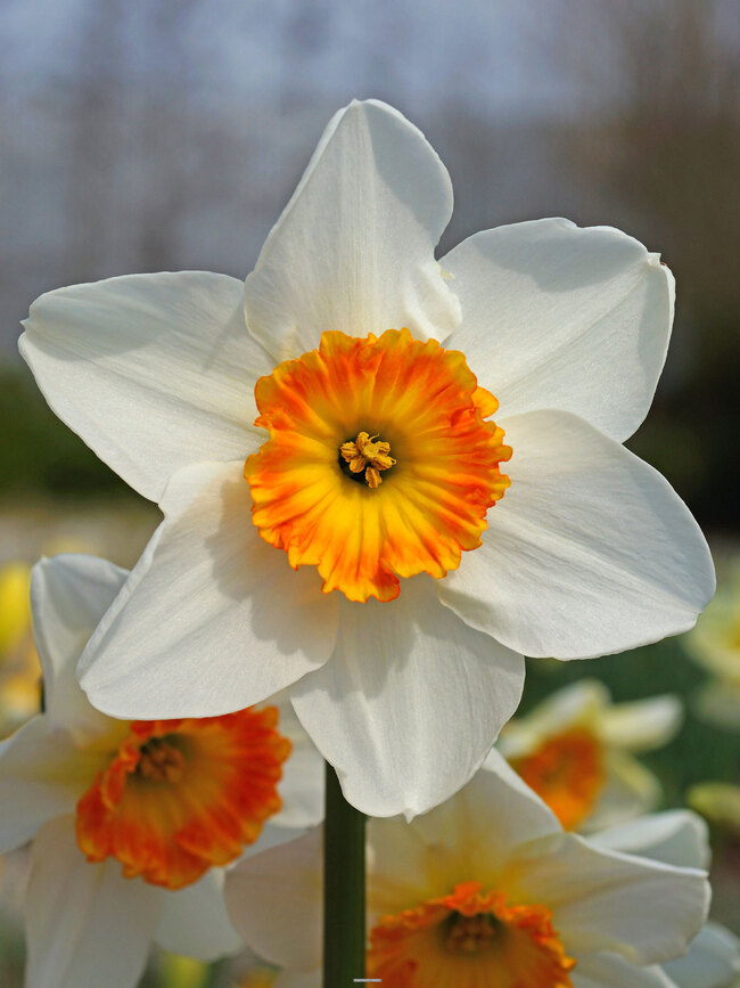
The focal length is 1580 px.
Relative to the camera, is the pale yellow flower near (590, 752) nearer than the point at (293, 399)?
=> no
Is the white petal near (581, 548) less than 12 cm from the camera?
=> no
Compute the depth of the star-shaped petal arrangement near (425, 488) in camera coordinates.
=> The star-shaped petal arrangement near (425, 488) sits 23.0 cm from the camera.
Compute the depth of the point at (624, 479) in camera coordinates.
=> The point at (624, 479) sits 21.5 cm from the camera.
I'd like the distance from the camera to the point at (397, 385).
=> The camera's distance to the point at (397, 385) comes out to 22.0 cm.
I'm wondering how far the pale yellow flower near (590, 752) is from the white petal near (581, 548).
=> The vector from the white petal near (581, 548) to the pale yellow flower near (590, 752) has a length of 35.7 cm.
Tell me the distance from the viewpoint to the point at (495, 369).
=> The camera depth at the point at (495, 369) is 22.9 cm.
